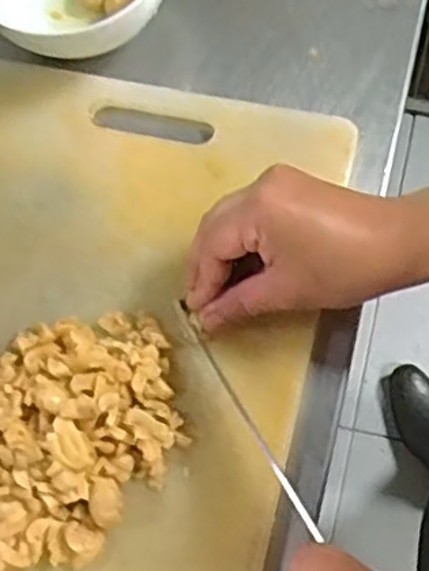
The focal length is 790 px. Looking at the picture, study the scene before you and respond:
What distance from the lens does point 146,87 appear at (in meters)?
0.516

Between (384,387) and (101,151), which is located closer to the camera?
(101,151)

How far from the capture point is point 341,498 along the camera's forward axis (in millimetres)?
1221

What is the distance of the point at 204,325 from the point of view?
1.420 feet

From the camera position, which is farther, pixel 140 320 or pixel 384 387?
pixel 384 387

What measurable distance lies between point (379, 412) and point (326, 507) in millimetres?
192

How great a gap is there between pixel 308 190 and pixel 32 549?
22.3cm

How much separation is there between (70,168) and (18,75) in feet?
0.277

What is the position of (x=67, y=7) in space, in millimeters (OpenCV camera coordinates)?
(-99, -189, 546)

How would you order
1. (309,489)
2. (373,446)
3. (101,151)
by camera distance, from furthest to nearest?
1. (373,446)
2. (101,151)
3. (309,489)

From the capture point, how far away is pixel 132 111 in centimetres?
51.5

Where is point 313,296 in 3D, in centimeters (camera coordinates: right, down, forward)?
(5.0, 0.6, 39.3)

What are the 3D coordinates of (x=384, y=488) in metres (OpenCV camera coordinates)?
(0.272, 0.324, 1.244)

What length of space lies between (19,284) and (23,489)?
12.8cm

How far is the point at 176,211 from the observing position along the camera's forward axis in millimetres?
473

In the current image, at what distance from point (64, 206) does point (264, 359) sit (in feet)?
0.514

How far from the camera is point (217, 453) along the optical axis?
0.416m

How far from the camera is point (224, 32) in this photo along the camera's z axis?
1.814 feet

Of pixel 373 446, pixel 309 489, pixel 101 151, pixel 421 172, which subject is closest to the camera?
pixel 309 489

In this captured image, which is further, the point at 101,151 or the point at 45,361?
the point at 101,151

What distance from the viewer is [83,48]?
525 millimetres

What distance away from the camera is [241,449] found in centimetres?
41.5

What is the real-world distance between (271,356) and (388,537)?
2.852 ft
